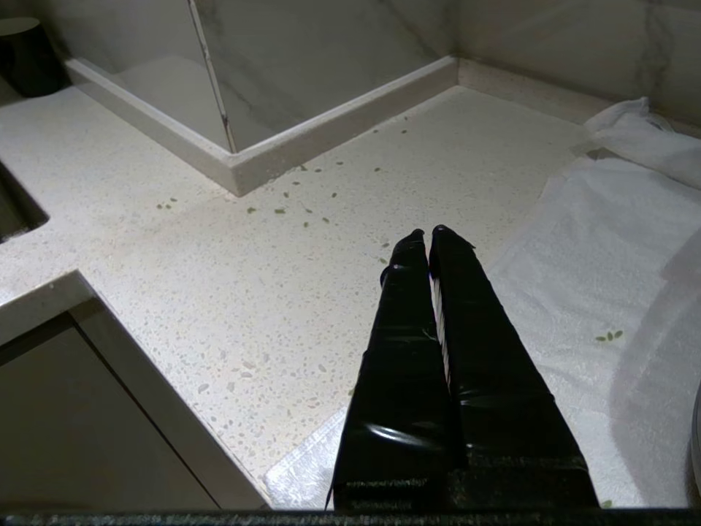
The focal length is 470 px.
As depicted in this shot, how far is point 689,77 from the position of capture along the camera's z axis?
519mm

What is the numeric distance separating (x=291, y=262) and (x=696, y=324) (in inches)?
14.05

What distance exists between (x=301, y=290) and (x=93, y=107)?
542 millimetres

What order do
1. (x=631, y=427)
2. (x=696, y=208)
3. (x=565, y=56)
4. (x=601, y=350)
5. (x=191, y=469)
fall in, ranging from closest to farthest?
(x=631, y=427) → (x=601, y=350) → (x=696, y=208) → (x=565, y=56) → (x=191, y=469)

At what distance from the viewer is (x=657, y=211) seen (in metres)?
0.460

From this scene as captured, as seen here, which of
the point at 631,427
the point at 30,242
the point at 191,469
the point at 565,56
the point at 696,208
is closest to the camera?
the point at 631,427

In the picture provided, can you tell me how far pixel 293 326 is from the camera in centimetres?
40.8

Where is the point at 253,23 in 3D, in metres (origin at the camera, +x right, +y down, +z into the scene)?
(-0.098, -0.241, 0.491)

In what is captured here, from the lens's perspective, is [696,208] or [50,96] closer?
[696,208]

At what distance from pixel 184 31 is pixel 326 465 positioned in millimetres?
418

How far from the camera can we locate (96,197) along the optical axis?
580 millimetres

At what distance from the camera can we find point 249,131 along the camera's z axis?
54.6cm

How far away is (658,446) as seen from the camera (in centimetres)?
29.5

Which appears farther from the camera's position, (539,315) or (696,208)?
(696,208)

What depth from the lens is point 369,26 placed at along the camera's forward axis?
0.597 metres

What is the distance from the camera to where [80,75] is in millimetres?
780

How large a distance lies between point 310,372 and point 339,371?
0.023 metres

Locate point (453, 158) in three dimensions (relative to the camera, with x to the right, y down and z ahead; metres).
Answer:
(0.126, -0.129, 0.585)

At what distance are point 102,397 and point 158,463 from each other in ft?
0.597

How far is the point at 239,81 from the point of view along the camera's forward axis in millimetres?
509

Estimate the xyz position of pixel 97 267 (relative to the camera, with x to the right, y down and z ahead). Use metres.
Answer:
(-0.246, 0.005, 0.487)

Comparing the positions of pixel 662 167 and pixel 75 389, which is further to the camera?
pixel 75 389

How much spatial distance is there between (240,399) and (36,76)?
708mm
